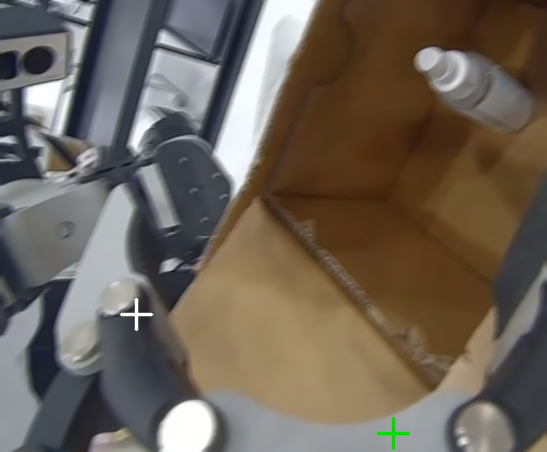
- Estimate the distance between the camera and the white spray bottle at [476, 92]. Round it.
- 23 centimeters
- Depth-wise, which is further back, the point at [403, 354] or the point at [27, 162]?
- the point at [27, 162]
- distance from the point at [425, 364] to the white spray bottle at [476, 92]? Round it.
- 16 centimeters
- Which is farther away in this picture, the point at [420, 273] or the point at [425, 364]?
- the point at [420, 273]
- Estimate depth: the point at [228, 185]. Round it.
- 23 centimeters
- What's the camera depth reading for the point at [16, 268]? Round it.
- 22 centimeters
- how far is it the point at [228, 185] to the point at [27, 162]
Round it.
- 13 centimeters
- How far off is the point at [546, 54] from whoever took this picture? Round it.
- 26 centimeters
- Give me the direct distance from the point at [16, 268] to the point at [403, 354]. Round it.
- 19 centimeters
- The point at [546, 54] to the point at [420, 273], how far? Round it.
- 20 centimeters
